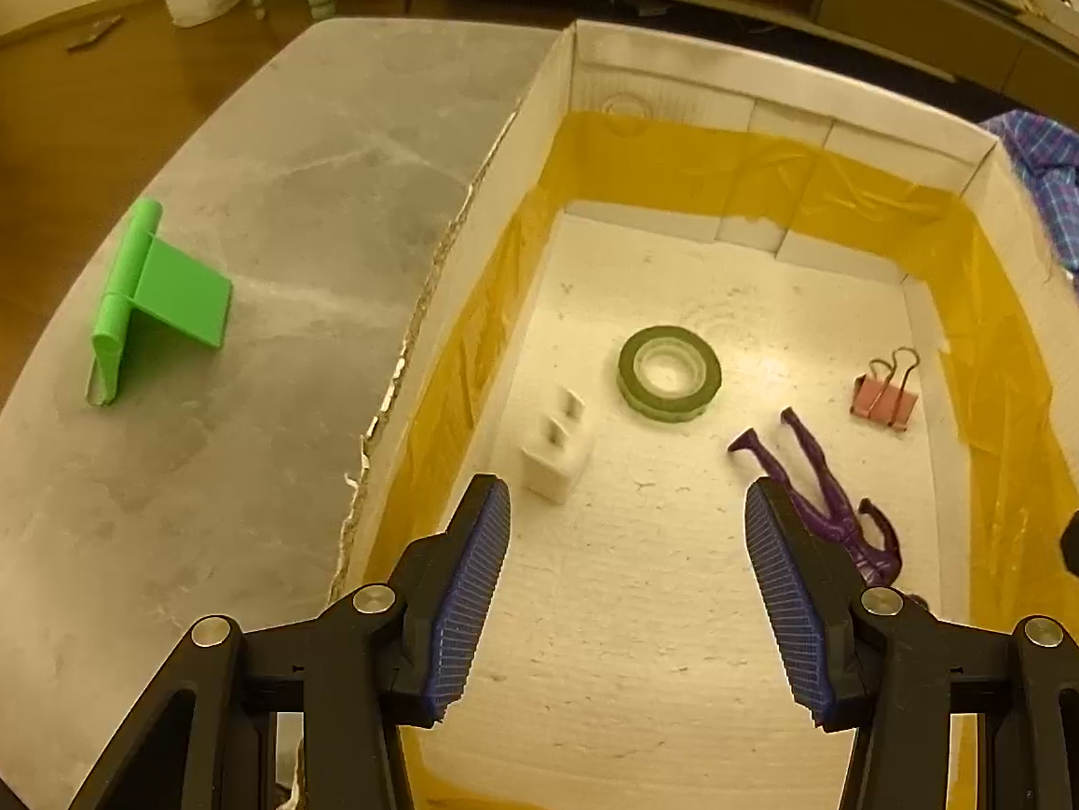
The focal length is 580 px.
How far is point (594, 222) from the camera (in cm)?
32.1
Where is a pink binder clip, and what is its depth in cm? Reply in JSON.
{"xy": [889, 394], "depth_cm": 26.5}
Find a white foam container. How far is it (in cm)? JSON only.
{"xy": [778, 94], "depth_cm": 24.2}
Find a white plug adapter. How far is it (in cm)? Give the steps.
Pixel: (553, 455)
Edges: (539, 433), (587, 461)
Size in the image = √((587 - 539)² + (461 - 433)²) = 56 px
Actual size ≈ 2.1 cm
Distance from the camera = focal length · actual size / size in the image = 580 · 2.1 / 56 = 21.8 cm
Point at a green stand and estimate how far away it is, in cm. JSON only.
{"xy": [156, 301], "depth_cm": 21.7}
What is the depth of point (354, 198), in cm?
32.2
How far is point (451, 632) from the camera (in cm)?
7.5
